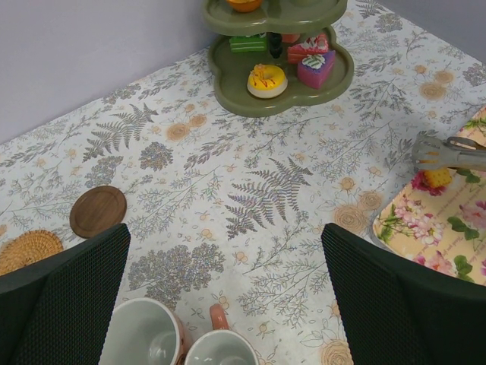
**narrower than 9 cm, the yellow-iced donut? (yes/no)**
yes

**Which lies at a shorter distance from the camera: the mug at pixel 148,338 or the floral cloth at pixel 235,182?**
the mug

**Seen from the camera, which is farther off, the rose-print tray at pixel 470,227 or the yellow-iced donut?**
the yellow-iced donut

